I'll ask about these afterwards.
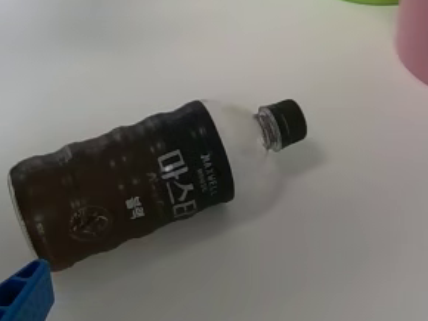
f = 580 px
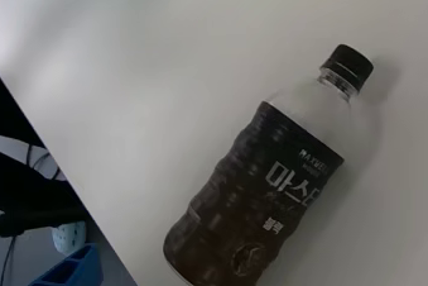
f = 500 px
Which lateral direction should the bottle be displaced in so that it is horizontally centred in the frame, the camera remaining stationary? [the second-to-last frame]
right
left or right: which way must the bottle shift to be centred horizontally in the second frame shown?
left
